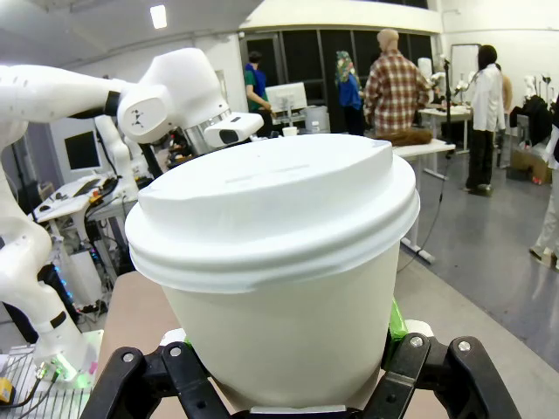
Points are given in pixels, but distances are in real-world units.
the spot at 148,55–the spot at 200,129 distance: 20.0ft
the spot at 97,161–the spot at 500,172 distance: 16.6ft
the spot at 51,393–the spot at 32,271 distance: 1.2ft
